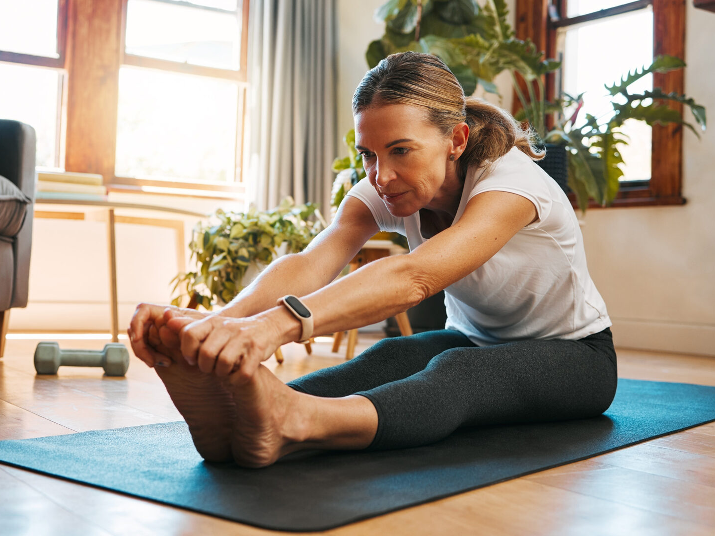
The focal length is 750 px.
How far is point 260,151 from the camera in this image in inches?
156

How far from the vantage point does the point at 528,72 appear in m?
3.26

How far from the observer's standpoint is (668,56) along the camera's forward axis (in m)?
3.13

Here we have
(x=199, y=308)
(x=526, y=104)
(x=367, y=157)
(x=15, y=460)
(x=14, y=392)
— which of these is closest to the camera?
(x=15, y=460)

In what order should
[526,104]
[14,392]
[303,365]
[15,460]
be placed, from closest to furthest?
[15,460] → [14,392] → [303,365] → [526,104]

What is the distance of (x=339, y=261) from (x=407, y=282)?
343 millimetres

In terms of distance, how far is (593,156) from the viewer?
3.15 metres

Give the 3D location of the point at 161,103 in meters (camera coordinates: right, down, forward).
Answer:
(-1.06, -0.89, 3.97)

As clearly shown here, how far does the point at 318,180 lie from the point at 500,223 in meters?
3.02

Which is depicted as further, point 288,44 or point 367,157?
point 288,44

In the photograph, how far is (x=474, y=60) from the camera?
3284mm

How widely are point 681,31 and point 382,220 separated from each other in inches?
104

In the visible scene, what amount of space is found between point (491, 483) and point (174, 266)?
10.3 ft

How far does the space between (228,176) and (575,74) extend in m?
1.93

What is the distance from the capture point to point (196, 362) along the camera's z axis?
792 mm

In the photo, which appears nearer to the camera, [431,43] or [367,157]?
[367,157]

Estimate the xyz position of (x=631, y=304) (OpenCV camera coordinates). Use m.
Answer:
(1.28, 0.17, 3.60)

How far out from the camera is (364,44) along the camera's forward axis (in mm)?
4202

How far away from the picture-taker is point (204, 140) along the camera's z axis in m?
4.12

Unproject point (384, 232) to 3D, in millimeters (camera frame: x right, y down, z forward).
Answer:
(109, -147, 3111)

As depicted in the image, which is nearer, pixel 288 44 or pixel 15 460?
pixel 15 460

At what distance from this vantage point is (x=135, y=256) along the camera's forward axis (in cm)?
375

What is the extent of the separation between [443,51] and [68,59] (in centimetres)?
186
